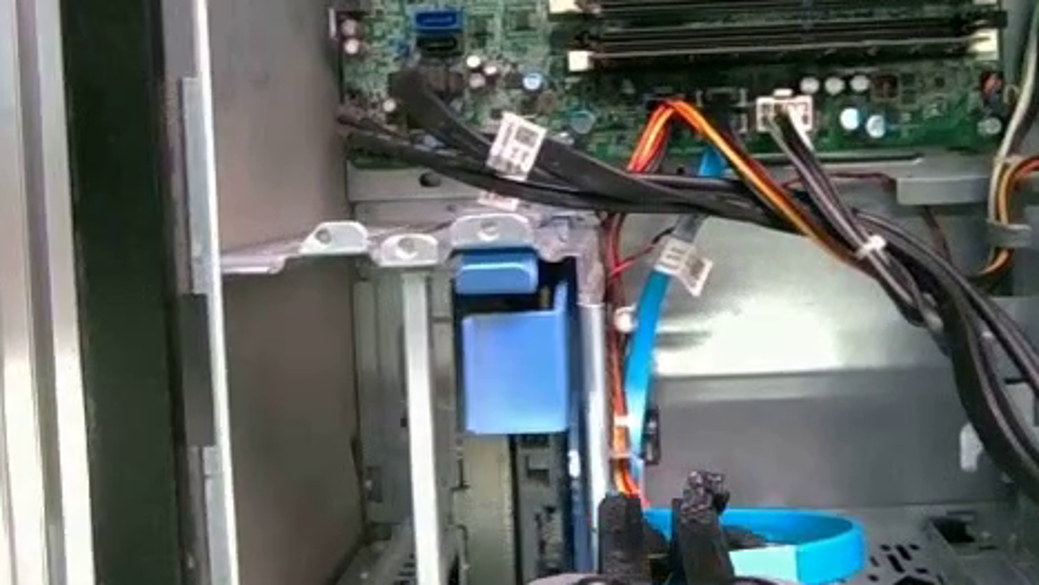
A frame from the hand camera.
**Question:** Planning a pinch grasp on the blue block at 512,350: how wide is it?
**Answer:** 2.3 cm

